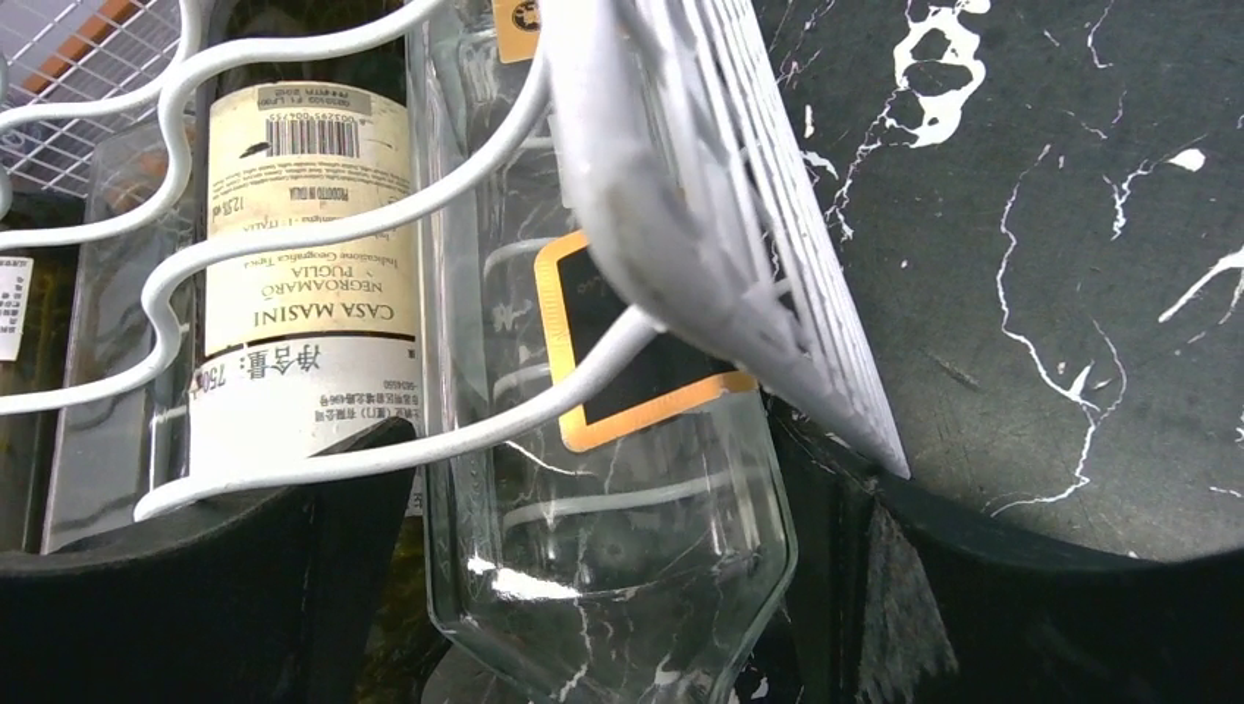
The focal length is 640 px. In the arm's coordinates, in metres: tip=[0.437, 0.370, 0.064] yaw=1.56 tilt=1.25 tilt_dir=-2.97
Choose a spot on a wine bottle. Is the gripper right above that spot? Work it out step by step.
Wine bottle: at (308, 345)
Where the gripper would land: (663, 460)
Error right in the image ~ -0.057 m
Error up in the image ~ 0.021 m
Image right, in the arm's axes = (cos(yaw), sin(yaw)) = (cos(1.56), sin(1.56)) = (0.011, 1.000)
Image up, in the arm's axes = (-sin(yaw), cos(yaw)) = (-1.000, 0.011)
Move = error right * image right + error up * image up = -0.057 * (0.011, 1.000) + 0.021 * (-1.000, 0.011) = (-0.022, -0.057) m
Target = tip + move = (0.437, 0.370) + (-0.022, -0.057) = (0.415, 0.313) m
Length of the move = sqrt((-0.022)**2 + (-0.057)**2) = 0.061 m
Lined up (within 0.02 m)? 0.061 >= 0.02, so no
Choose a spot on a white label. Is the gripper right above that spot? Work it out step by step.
White label: at (15, 264)
Where the gripper would land: (663, 460)
Error right in the image ~ -0.248 m
Error up in the image ~ 0.089 m
Image right, in the arm's axes = (cos(yaw), sin(yaw)) = (cos(1.56), sin(1.56)) = (0.011, 1.000)
Image up, in the arm's axes = (-sin(yaw), cos(yaw)) = (-1.000, 0.011)
Move = error right * image right + error up * image up = -0.248 * (0.011, 1.000) + 0.089 * (-1.000, 0.011) = (-0.092, -0.247) m
Target = tip + move = (0.437, 0.370) + (-0.092, -0.247) = (0.345, 0.123) m
Length of the move = sqrt((-0.092)**2 + (-0.247)**2) = 0.264 m
Lined up (within 0.02 m)? 0.264 >= 0.02, so no
